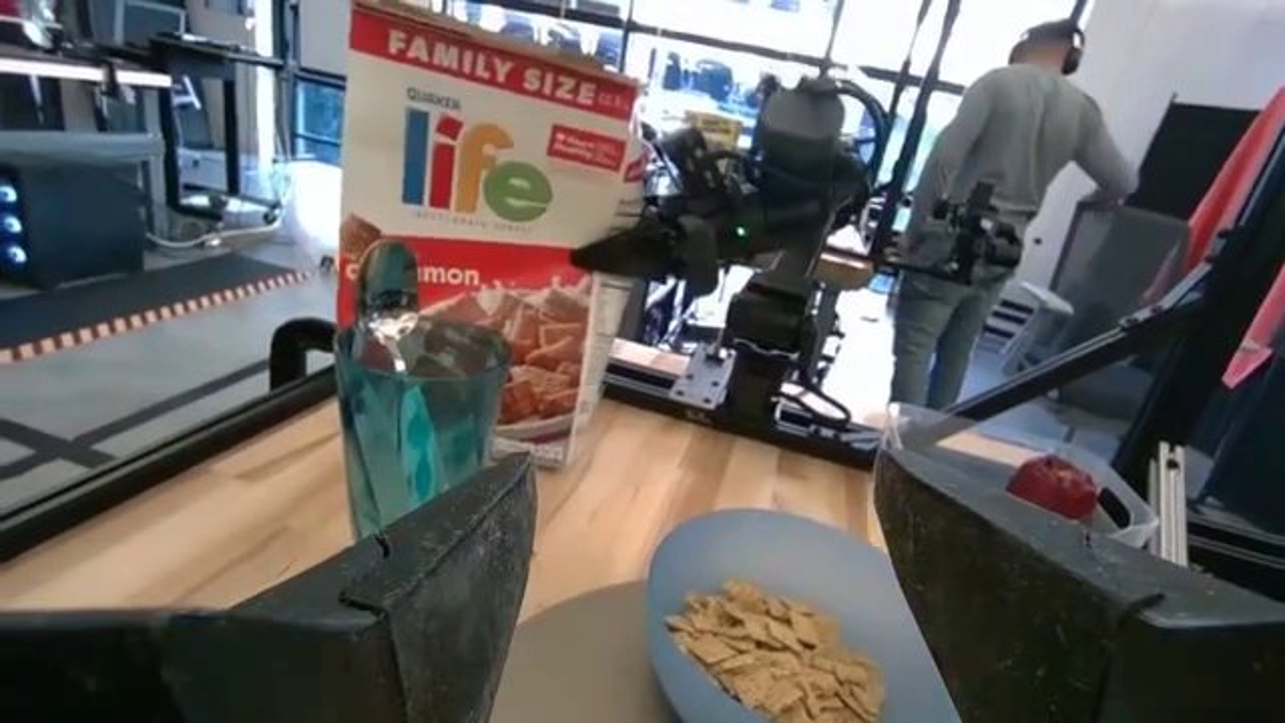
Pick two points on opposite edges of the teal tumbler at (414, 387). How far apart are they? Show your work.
Actual size ~ 8.1 cm
Edges: (337, 392), (502, 383)
Apparent size = sqrt((502 - 337)**2 + (392 - 383)**2) = 165 px
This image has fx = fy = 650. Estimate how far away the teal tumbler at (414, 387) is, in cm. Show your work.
Distance = focal length * actual size / apparent size = 650 * 8.1 / 165 = 31.9 cm
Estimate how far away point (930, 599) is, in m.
0.089
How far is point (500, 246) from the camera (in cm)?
47.0
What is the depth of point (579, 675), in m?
0.358
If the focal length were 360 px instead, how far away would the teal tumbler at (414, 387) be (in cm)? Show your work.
Distance = focal length * actual size / apparent size = 360 * 8.1 / 165 = 17.7 cm
